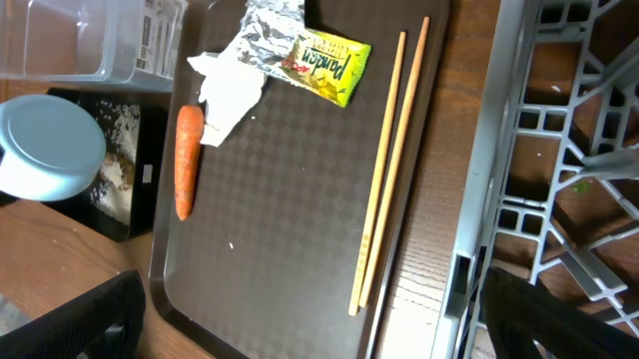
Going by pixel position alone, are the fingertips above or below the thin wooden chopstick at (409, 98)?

Below.

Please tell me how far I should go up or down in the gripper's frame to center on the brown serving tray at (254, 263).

Down by 6.0 inches.

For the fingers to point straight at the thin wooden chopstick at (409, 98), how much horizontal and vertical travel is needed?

Right by 2.8 inches / up by 0.9 inches.

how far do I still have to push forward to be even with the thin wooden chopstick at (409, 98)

7.3 inches.

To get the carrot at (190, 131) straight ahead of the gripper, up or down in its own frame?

Down.

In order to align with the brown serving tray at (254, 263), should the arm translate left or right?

Left.

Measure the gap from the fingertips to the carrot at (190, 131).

12.4 inches.

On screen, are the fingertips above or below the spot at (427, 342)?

Above.

